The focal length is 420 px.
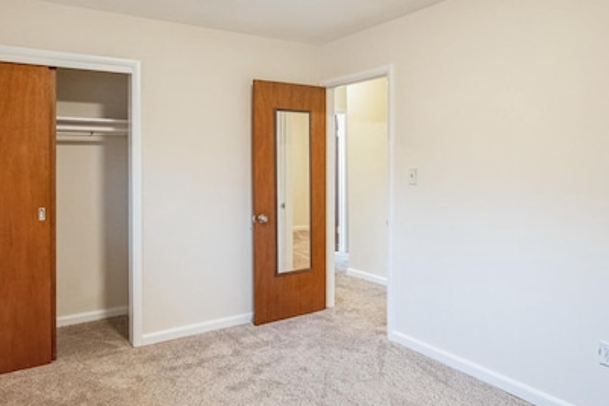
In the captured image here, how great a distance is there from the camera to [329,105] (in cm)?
399

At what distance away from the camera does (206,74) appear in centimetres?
333

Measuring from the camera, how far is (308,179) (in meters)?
3.87

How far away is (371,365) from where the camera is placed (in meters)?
3.02

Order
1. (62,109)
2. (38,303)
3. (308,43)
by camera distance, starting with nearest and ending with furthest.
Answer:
(38,303) < (62,109) < (308,43)

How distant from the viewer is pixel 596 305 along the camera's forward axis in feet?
7.87

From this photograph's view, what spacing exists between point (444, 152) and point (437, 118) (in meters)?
0.24

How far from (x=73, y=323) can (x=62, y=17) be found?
8.12ft

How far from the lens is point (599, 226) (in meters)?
2.35

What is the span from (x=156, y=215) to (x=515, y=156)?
2.49 m

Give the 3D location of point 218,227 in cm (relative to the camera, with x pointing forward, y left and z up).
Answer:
(353, 74, -20)

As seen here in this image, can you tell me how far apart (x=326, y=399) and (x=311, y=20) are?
104 inches

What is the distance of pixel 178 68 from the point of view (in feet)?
10.4

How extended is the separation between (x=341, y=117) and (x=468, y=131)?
2.73 metres

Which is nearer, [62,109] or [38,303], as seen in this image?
[38,303]

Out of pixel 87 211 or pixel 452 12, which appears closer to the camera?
pixel 452 12

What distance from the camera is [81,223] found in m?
3.47

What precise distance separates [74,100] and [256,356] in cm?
254

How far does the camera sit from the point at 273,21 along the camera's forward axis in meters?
3.22

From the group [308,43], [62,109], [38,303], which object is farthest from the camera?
[308,43]

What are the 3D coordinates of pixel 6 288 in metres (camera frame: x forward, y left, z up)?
(2.60, 1.93, -0.55)

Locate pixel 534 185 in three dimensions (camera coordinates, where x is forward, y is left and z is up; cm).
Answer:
(258, -130, 12)

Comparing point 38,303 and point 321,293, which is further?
point 321,293
